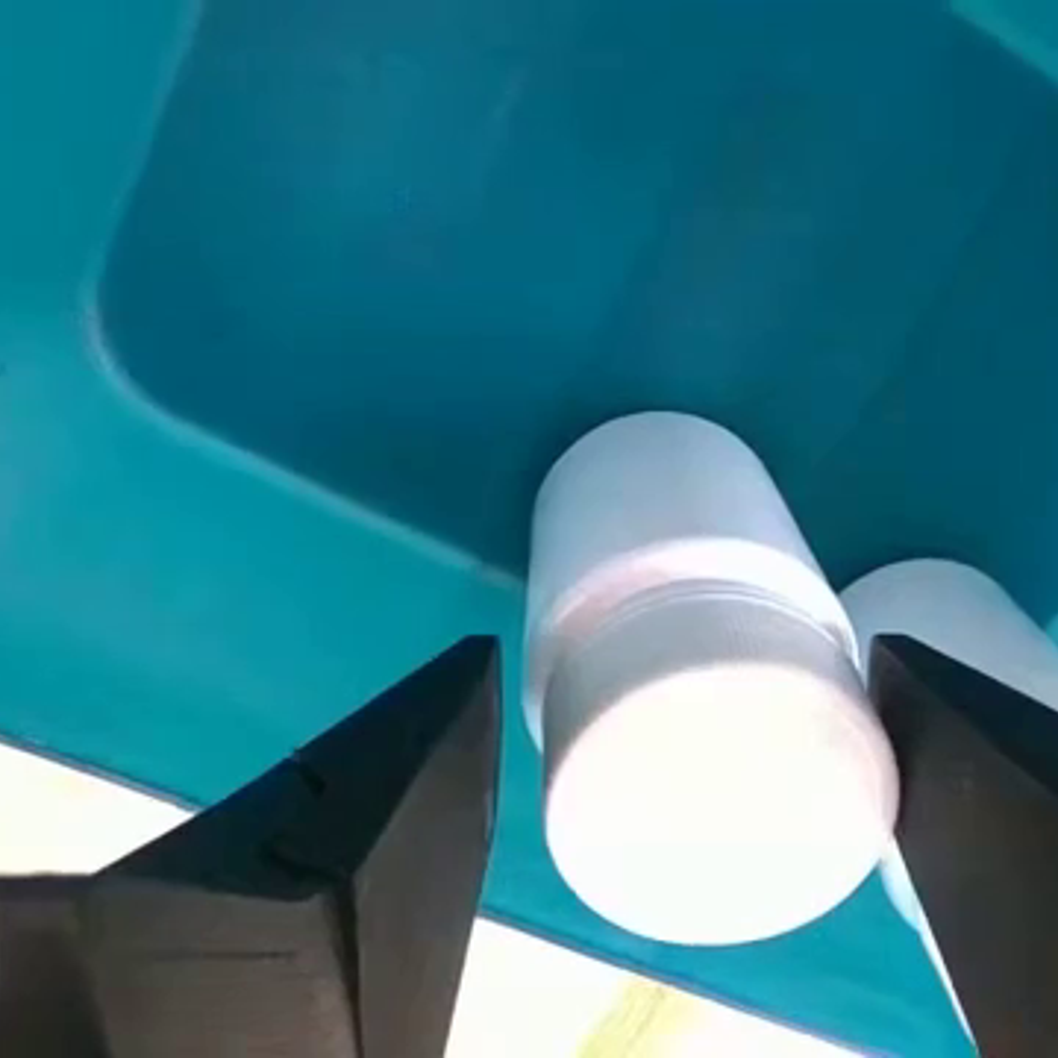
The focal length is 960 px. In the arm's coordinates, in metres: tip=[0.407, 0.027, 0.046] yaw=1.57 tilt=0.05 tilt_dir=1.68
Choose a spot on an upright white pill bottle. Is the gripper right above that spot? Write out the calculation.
Upright white pill bottle: pixel (695, 706)
Going straight down, the gripper lands at: (710, 682)
Offset right in the picture ≈ -0.005 m
Offset up in the picture ≈ 0.010 m (as if seen from straight overhead; perspective puts the point's pixel below the landing spot)
Picture right, in the arm's axes = (cos(yaw), sin(yaw)) = (cos(1.57), sin(1.57)) = (0.001, 1.000)
Picture up, in the arm's axes = (-sin(yaw), cos(yaw)) = (-1.000, 0.001)
Move = offset right * picture right + offset up * picture up = -0.005 * (0.001, 1.000) + 0.010 * (-1.000, 0.001) = (-0.010, -0.005) m
Goal = tip + move = (0.407, 0.027) + (-0.010, -0.005) = (0.397, 0.022) m
Distance to move = sqrt((-0.010)^2 + (-0.005)^2) = 0.011 m
Lined up (within 0.02 m)? 0.011 < 0.02, so yes
